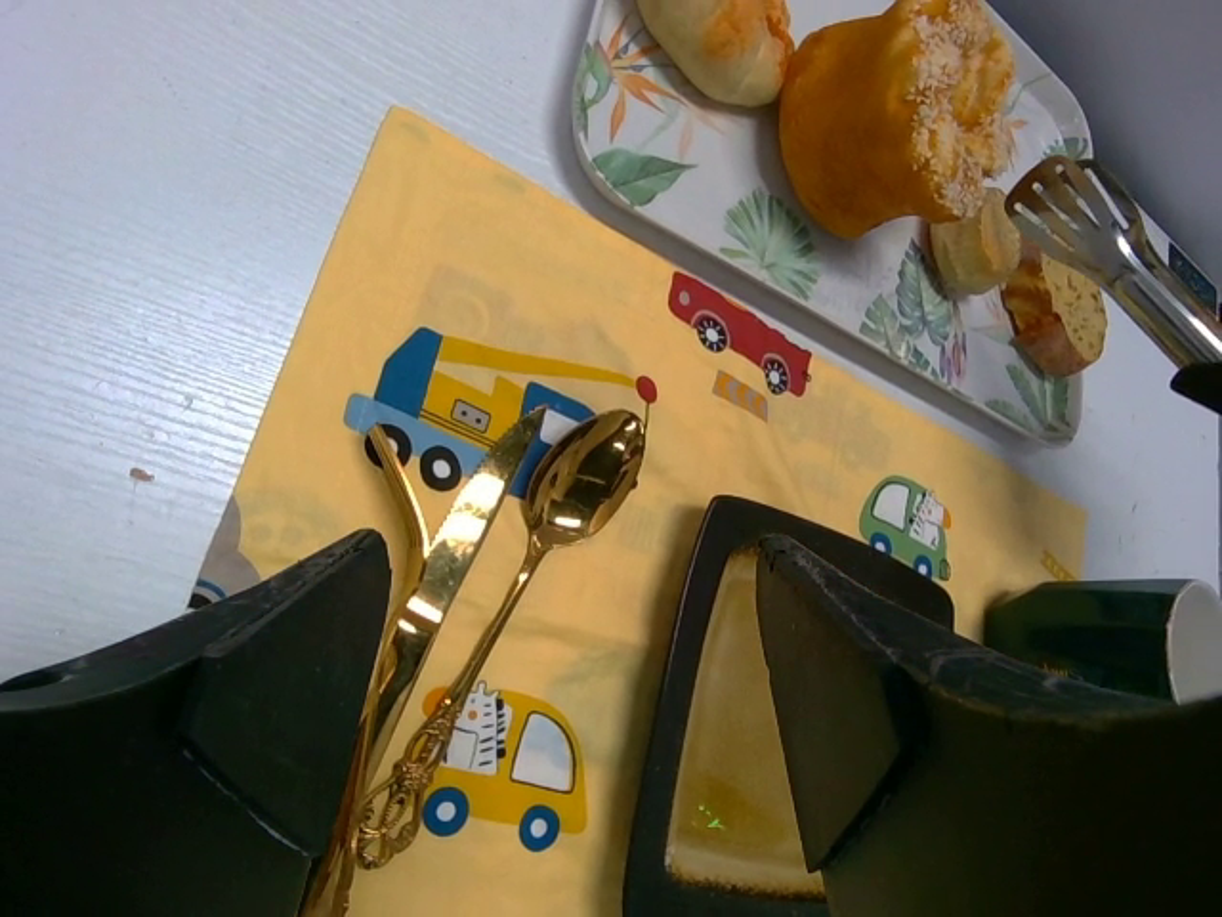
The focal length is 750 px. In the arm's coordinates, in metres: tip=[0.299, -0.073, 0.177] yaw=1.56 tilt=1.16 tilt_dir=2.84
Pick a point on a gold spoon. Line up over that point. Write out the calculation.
Gold spoon: pixel (583, 469)
Going straight down, the gripper lands at: (346, 576)
Offset right in the picture ≈ 0.088 m
Offset up in the picture ≈ 0.046 m
Picture right, in the arm's axes = (cos(yaw), sin(yaw)) = (cos(1.56), sin(1.56)) = (0.011, 1.000)
Picture up, in the arm's axes = (-sin(yaw), cos(yaw)) = (-1.000, 0.011)
Move = offset right · picture right + offset up · picture up = 0.088 · (0.011, 1.000) + 0.046 · (-1.000, 0.011) = (-0.045, 0.089) m
Target = tip + move = (0.299, -0.073) + (-0.045, 0.089) = (0.254, 0.016) m
Distance to move = √((-0.045)² + 0.089²) = 0.100 m
Lined up before moving (within 0.02 m)? 0.100 ≥ 0.02, so no
